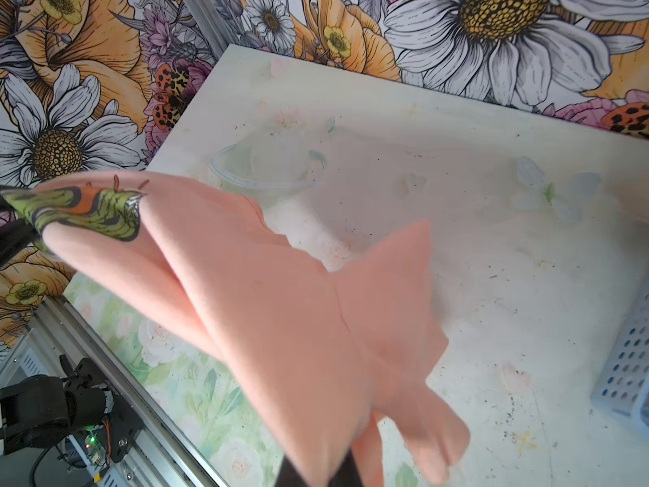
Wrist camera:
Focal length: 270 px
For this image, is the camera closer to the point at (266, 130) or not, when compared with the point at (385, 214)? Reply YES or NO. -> NO
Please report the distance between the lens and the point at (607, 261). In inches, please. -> 14.2 inches
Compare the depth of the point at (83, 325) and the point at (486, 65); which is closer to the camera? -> the point at (486, 65)
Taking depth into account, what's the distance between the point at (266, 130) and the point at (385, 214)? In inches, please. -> 12.6 inches
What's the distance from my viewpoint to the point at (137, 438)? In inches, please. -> 17.7 inches
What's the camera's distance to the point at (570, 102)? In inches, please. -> 16.8 inches
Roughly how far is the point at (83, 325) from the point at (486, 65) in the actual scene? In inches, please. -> 34.7 inches
